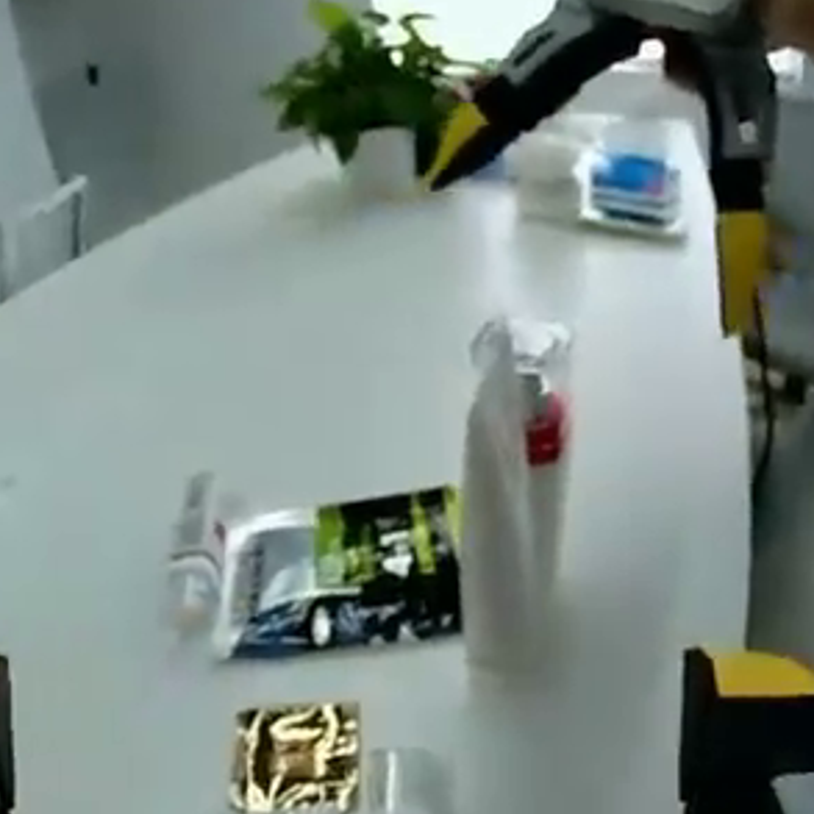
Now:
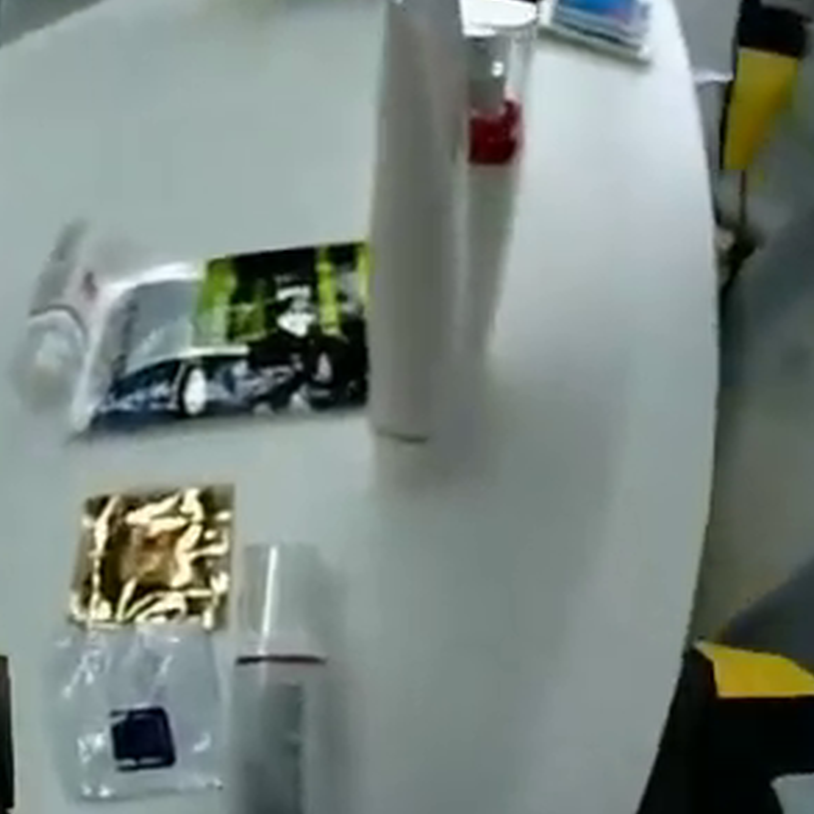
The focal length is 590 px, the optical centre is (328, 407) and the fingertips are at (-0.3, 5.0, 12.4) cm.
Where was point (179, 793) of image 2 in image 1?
out of view
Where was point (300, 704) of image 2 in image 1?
out of view
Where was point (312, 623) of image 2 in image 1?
[426, 803]
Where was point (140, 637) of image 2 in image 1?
out of view
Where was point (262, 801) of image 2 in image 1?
out of view
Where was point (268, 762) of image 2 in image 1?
out of view
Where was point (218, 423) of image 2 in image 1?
[341, 652]
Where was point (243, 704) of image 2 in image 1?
out of view
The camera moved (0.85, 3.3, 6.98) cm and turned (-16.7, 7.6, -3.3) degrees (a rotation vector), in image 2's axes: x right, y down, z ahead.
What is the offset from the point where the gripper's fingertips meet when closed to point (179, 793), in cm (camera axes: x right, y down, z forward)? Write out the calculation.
Same point in image 1: out of view, so can't triangulate
Estimated depth: about 16.2 cm
Right of the camera: about -5.0 cm
Down from the camera: about 12.9 cm
Offset = (right, down, depth) - fingertips = (-5.0, 12.9, 16.2) - (-0.3, 5.0, 12.4) = (-4.7, 7.9, 3.8) cm
If I closed now, would that point be between the fingertips? no
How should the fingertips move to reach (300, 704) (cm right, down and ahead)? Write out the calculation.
Same point in image 1: out of view, so can't triangulate
Estimated depth: about 15.9 cm
Right of the camera: about -0.8 cm
Down from the camera: about 8.8 cm
Offset = (right, down, depth) - fingertips = (-0.8, 8.8, 15.9) - (-0.3, 5.0, 12.4) = (-0.5, 3.8, 3.5) cm
If I closed now, would that point be between the fingertips? no
